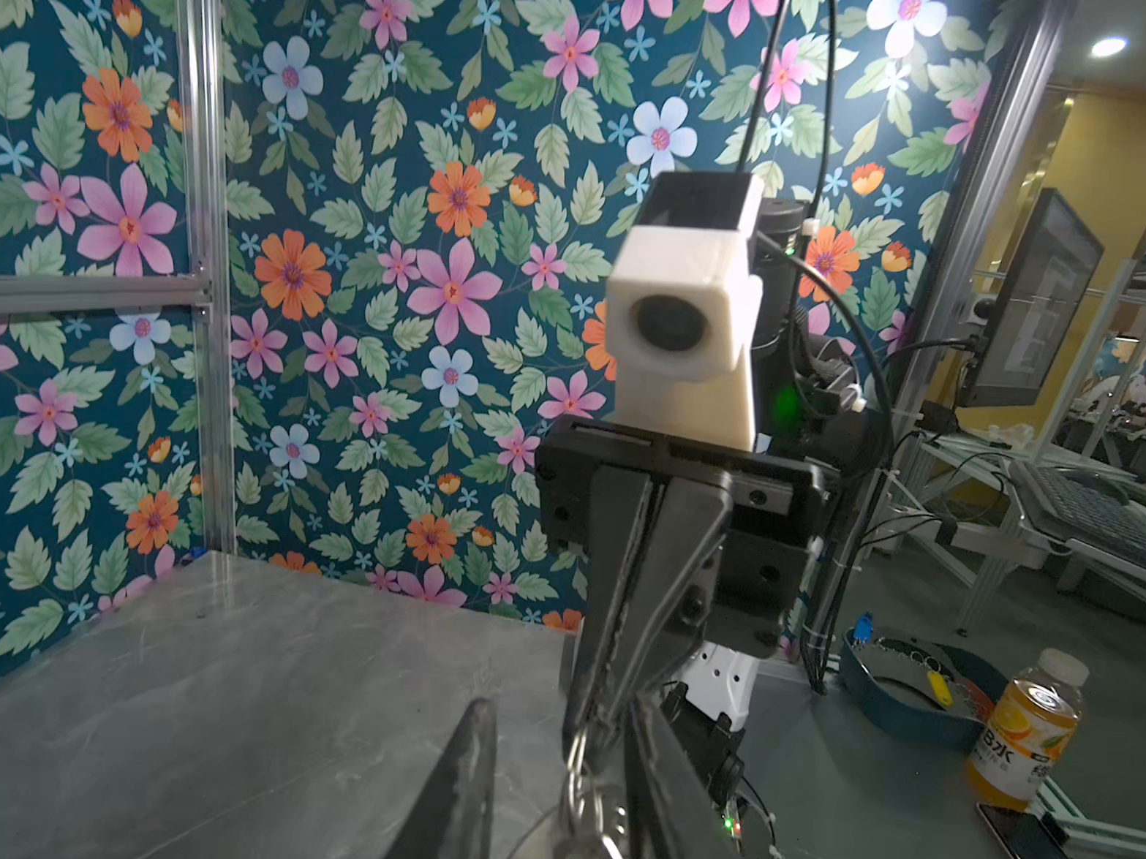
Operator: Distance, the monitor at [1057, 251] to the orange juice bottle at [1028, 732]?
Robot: approx 0.52 m
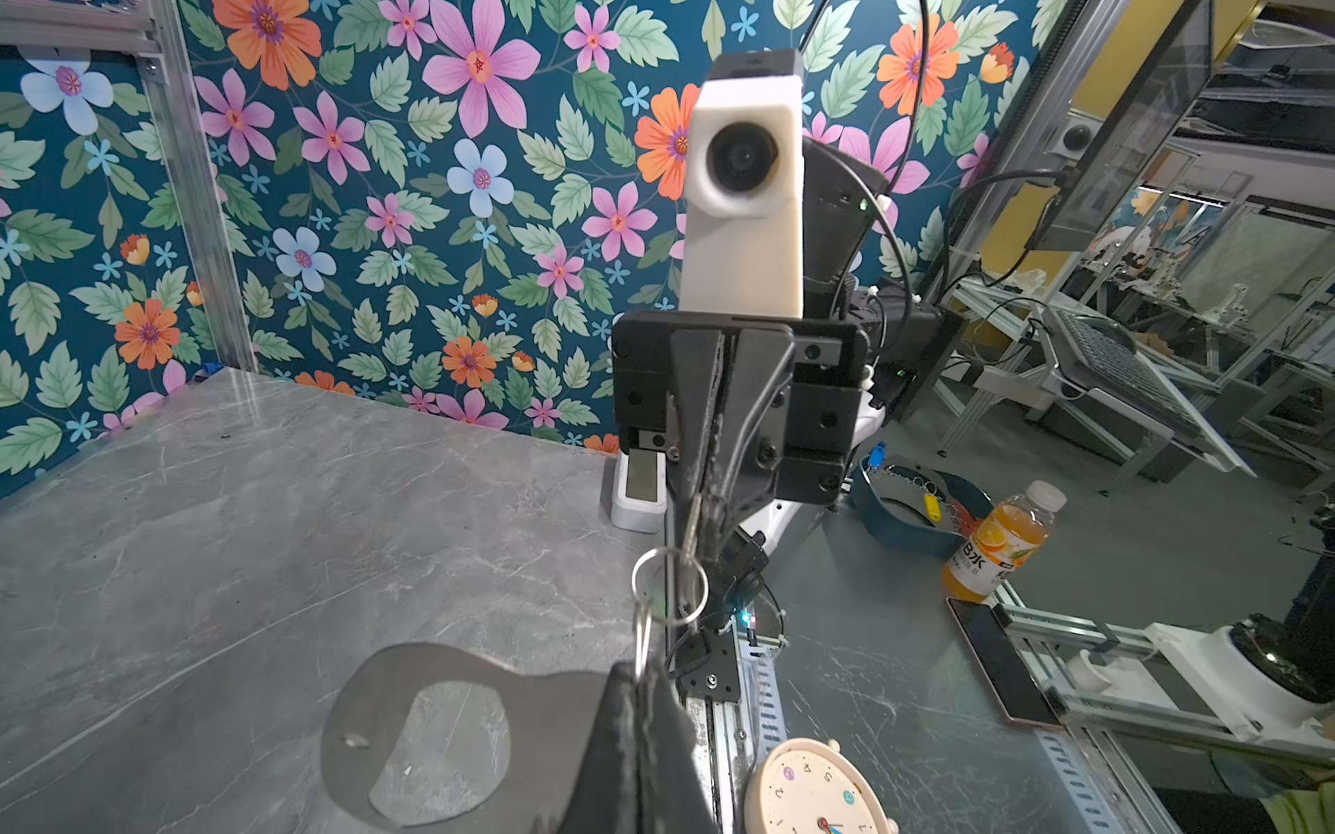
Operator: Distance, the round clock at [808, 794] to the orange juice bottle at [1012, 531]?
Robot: approx 0.45 m
